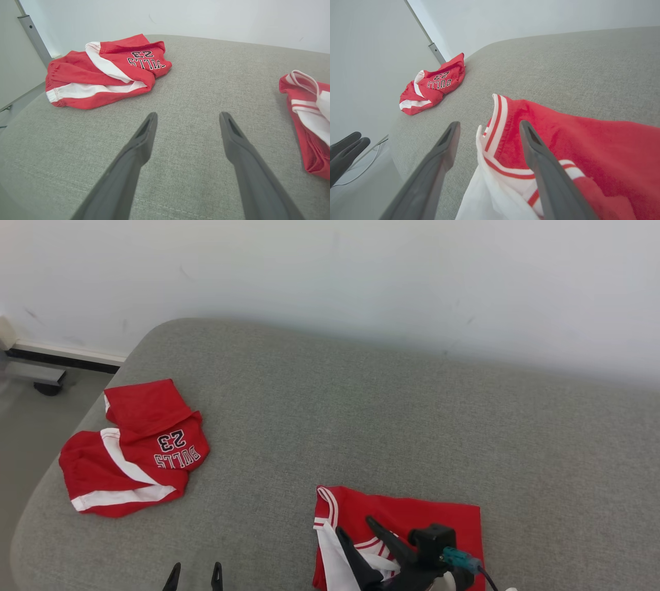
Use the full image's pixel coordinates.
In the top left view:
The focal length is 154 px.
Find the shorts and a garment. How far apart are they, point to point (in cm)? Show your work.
Shorts: pixel (110, 67), depth ≈ 23.2 cm
Garment: pixel (304, 143), depth ≈ 17.6 cm
Difference across the image ≈ 27.5 cm
Depth difference = 23.2 - 17.6 = 5.6 cm
Total distance = sqrt(difference across the image^2 + depth difference^2) = sqrt(27.5^2 + 5.6^2) = 28.1 cm
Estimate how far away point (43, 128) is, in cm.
21.3
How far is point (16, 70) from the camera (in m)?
0.630
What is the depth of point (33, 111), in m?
0.237
